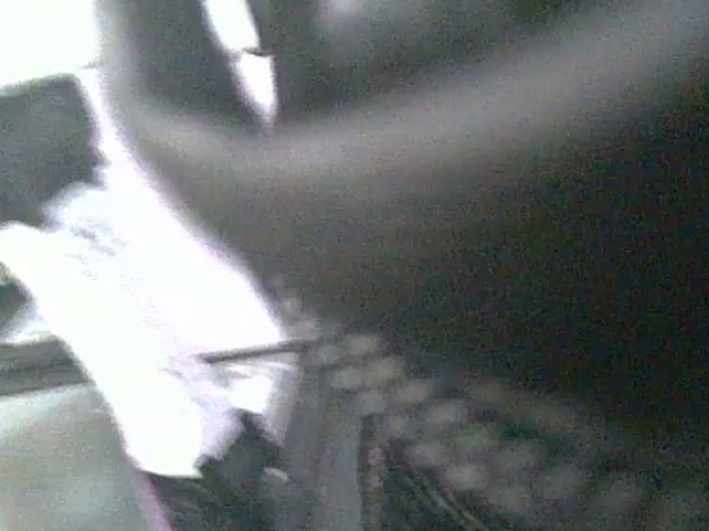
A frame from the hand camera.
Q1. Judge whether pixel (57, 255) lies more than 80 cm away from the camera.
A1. No.

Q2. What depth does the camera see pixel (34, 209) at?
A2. ~40.8 cm.

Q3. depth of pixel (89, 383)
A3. ~92.8 cm.

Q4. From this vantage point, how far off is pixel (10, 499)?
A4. ~77.1 cm.

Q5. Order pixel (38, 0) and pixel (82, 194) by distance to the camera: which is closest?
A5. Pixel (38, 0).

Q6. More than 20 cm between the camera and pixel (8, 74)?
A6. Yes.

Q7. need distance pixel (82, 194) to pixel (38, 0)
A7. ~12.7 cm.

